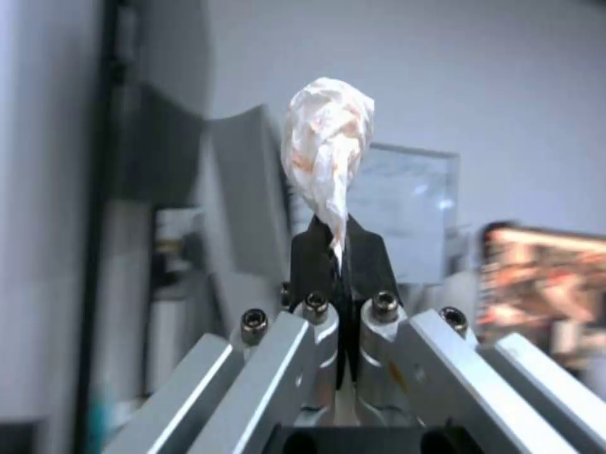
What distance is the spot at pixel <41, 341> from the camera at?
Depth: 24.3 in.
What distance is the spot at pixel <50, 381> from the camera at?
Depth: 25.8 in.
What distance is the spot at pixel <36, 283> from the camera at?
Depth: 23.2 in.
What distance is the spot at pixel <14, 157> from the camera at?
Depth: 21.8 in.
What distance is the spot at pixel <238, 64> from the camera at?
Depth: 74.8 in.
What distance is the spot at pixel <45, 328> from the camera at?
Depth: 24.6 in.
